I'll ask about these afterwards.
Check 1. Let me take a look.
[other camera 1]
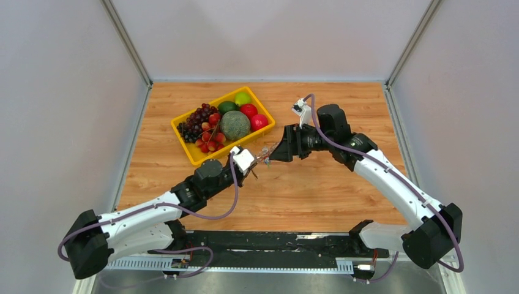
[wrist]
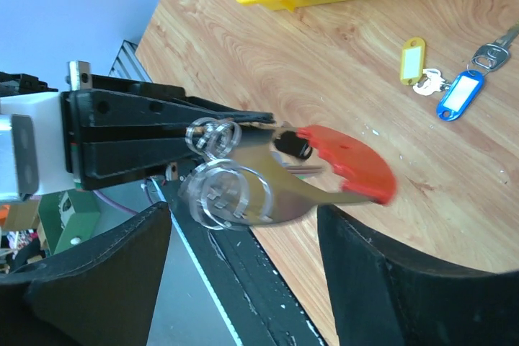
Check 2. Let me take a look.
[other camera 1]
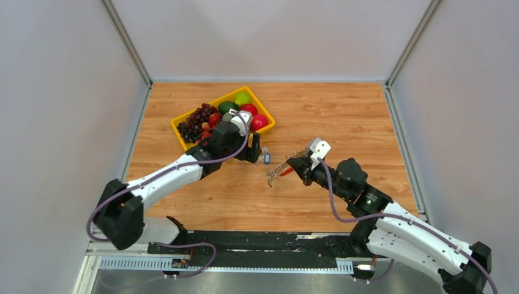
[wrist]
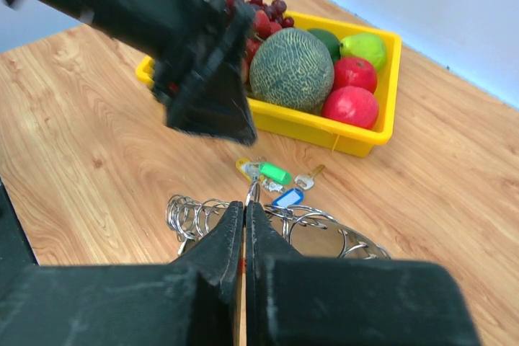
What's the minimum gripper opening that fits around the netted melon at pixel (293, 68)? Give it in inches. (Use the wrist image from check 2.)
About 4.4 inches
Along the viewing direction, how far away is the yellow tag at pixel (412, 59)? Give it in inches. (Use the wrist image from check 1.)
About 12.3 inches
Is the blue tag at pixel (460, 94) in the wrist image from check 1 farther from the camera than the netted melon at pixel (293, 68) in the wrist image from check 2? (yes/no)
No
